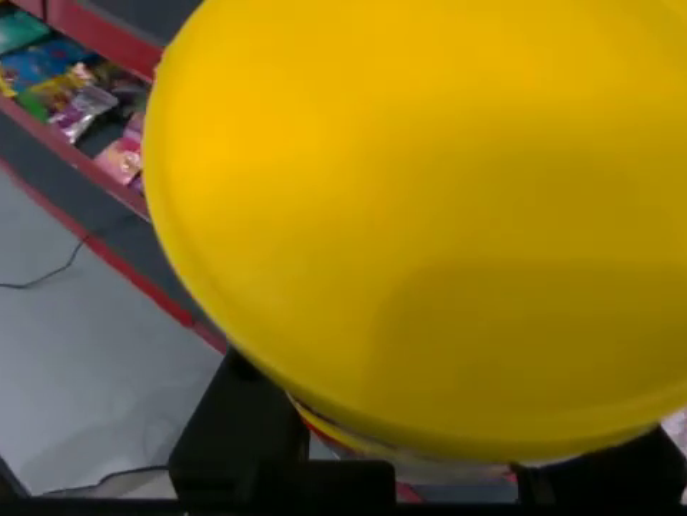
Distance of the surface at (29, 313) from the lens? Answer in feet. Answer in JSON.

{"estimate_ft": 4.6}

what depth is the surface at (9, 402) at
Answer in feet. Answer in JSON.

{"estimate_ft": 4.1}

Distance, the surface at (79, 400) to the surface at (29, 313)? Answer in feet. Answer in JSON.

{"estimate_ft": 1.1}

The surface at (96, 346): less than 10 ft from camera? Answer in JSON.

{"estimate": true}

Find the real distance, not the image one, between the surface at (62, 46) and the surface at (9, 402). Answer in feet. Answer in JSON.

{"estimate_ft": 3.0}

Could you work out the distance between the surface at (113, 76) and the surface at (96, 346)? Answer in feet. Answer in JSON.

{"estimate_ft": 2.3}

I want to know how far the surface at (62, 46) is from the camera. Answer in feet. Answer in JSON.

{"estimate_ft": 4.0}

